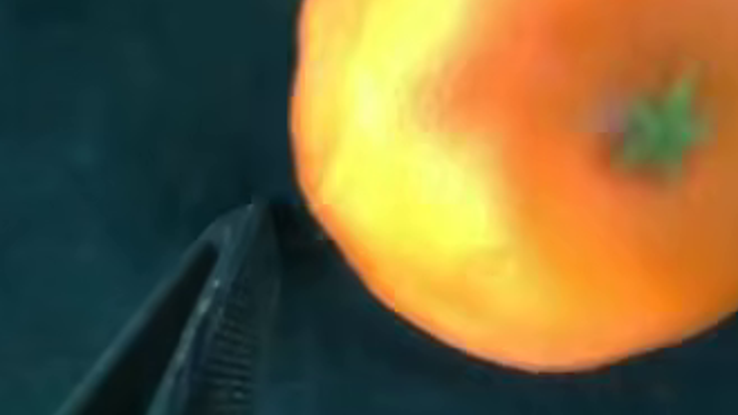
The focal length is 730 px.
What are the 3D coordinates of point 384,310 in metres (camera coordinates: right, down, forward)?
(0.003, 0.018, 0.125)

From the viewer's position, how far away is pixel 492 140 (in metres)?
0.070

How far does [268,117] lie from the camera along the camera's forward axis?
0.375ft

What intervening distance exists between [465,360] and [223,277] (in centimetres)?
4.7

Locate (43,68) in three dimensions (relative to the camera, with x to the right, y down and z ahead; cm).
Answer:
(-4.6, -2.0, 11.0)

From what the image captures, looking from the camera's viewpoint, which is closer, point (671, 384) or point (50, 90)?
point (50, 90)

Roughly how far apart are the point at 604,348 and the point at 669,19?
0.120 ft

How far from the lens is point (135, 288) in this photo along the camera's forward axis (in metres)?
0.120

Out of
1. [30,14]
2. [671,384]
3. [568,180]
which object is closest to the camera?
[568,180]

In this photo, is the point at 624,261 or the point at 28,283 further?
the point at 28,283

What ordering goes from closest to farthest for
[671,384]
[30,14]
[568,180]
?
[568,180]
[30,14]
[671,384]

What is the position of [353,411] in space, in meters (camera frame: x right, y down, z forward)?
(-0.002, 0.037, 0.129)

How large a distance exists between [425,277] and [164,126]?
54 mm

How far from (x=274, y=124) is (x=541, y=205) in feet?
0.180

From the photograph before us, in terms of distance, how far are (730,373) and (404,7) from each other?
0.107 m

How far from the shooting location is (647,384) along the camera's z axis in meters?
0.133

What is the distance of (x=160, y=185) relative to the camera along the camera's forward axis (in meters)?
0.116

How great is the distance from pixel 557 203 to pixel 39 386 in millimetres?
94

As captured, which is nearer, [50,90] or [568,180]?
[568,180]

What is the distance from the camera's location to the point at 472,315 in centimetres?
7.8

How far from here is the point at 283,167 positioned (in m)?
0.117

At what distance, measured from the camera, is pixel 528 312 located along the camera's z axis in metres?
0.076

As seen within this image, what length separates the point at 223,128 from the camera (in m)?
0.114
